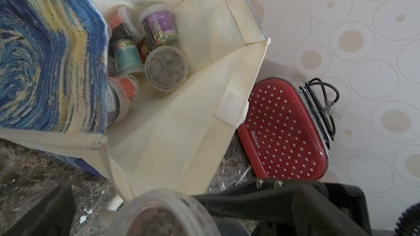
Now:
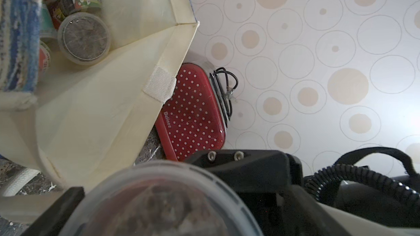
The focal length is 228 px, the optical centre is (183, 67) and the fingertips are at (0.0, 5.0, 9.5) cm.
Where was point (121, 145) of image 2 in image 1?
[196, 169]
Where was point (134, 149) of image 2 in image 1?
[209, 172]
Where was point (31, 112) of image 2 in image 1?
[103, 149]
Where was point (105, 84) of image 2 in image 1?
[181, 110]
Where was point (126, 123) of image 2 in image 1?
[200, 148]
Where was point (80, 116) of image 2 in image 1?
[159, 143]
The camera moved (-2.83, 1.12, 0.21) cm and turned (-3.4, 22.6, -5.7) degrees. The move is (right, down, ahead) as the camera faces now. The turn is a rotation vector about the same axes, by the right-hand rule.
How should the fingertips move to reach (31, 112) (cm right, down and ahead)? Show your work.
Same point in image 1: (103, 149)
Lens distortion: small
Corrected for the turn = (103, 149) rotated by (3.4, -22.6, 5.7) degrees = (-28, 138)
Parallax in x = -28 - 31 = -59 px
Pixels from centre = -28 - 183 = -211 px
Depth = (focal length * move right - pixels from centre * move ahead) / parallax = (228 * (-2.83) - (-211) * 0.21) / (-59) = (-645.24 - (-44.31)) / (-59) = -600.93 / (-59) = 10.2 cm
Right of the camera = (x - centre x) * depth / focal length = (31 - 183) * 10.2 / 228 = -6.8 cm
Down from the camera = (y - centre y) * depth / focal length = (112 - 67) * 10.2 / 228 = 2.0 cm
Offset = (right, down, depth) - fingertips = (-6.8, 2.0, 10.2) - (0.0, 5.0, 9.5) = (-6.8, -3.0, 0.7) cm
If I closed now, would that point be between the fingertips? no
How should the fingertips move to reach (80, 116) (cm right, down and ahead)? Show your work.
Same point in image 1: (159, 143)
Lens distortion: small
Corrected for the turn = (159, 143) rotated by (3.4, -22.6, 5.7) degrees = (52, 130)
Parallax in x = 52 - 80 = -28 px
Pixels from centre = 52 - 183 = -131 px
Depth = (focal length * move right - pixels from centre * move ahead) / parallax = (228 * (-2.83) - (-131) * 0.21) / (-28) = (-645.24 - (-27.51)) / (-28) = -617.73 / (-28) = 22.1 cm
Right of the camera ~ -10.0 cm
Down from the camera ~ 4.5 cm
Offset = (right, down, depth) - fingertips = (-10.0, 4.5, 22.1) - (0.0, 5.0, 9.5) = (-10.0, -0.5, 12.6) cm
If I closed now, would that point be between the fingertips? no
